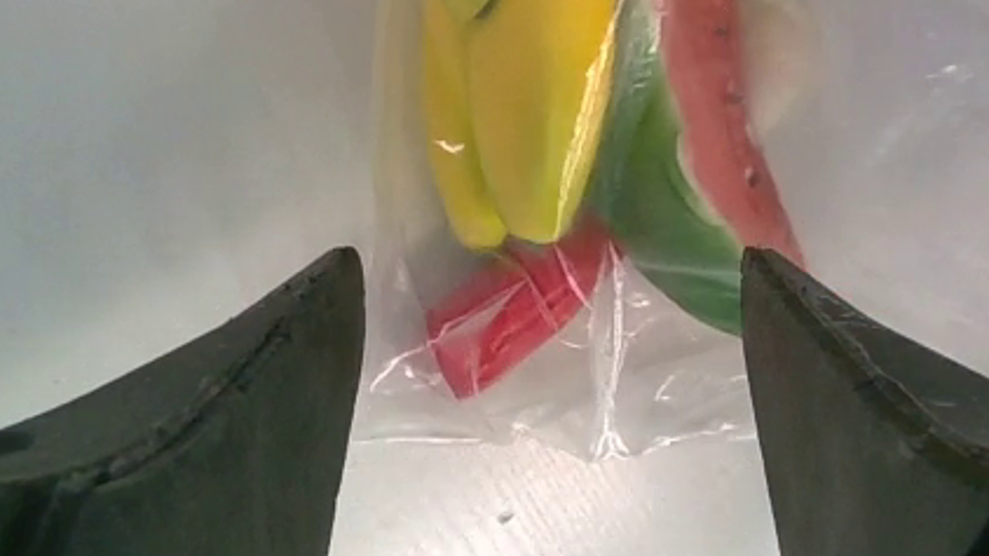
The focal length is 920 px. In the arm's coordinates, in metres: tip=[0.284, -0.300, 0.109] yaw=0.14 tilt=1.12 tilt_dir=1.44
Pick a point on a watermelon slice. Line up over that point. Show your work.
Watermelon slice: pixel (685, 188)
Going straight down, the gripper lands at: (370, 292)
Error right in the picture ≈ 0.055 m
Error up in the picture ≈ 0.022 m
Picture right, in the arm's axes = (cos(yaw), sin(yaw)) = (cos(0.14), sin(0.14)) = (0.990, 0.140)
Picture up, in the arm's axes = (-sin(yaw), cos(yaw)) = (-0.140, 0.990)
Move = error right · picture right + error up · picture up = 0.055 · (0.990, 0.140) + 0.022 · (-0.140, 0.990) = (0.051, 0.029) m
Goal = tip + move = (0.284, -0.300) + (0.051, 0.029) = (0.335, -0.271) m
Distance to move = √(0.051² + 0.029²) = 0.059 m
Lined up before moving (within 0.02 m)? 0.059 ≥ 0.02, so no
